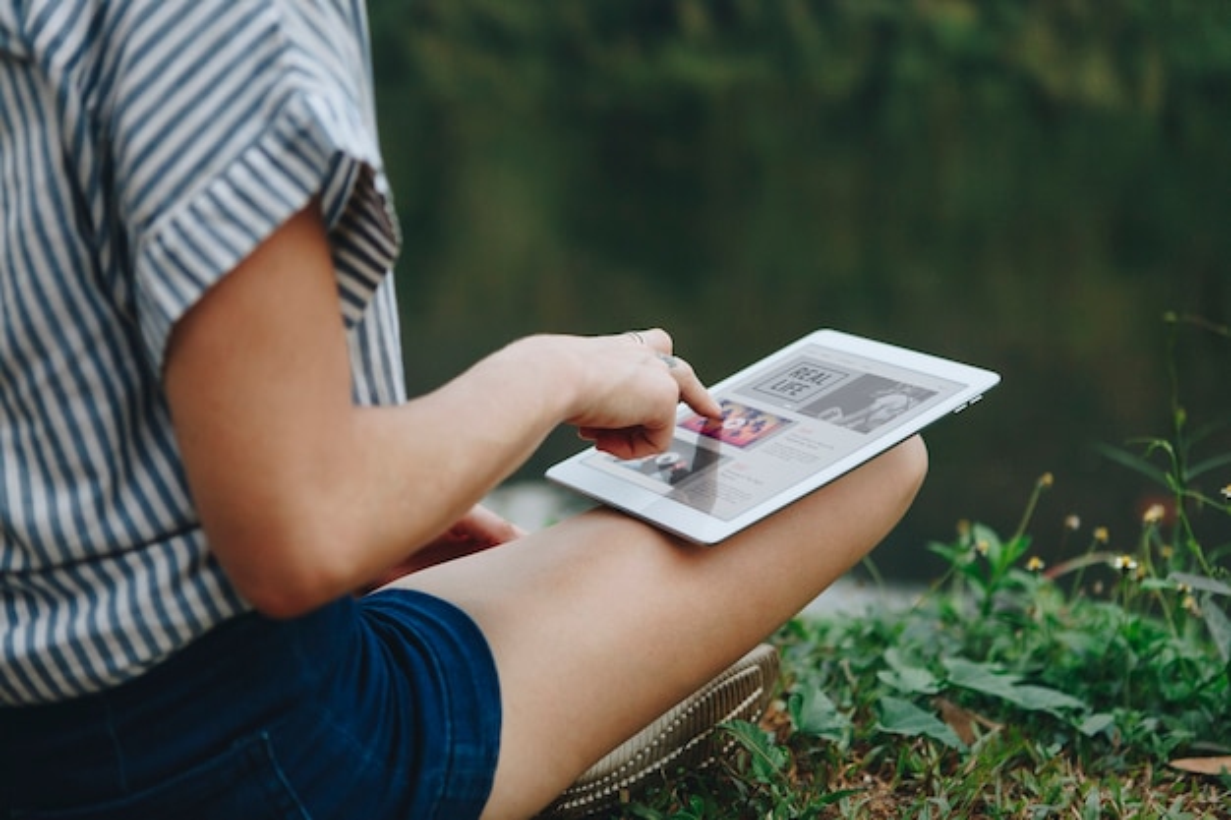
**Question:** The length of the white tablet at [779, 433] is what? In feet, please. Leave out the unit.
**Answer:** 0.8

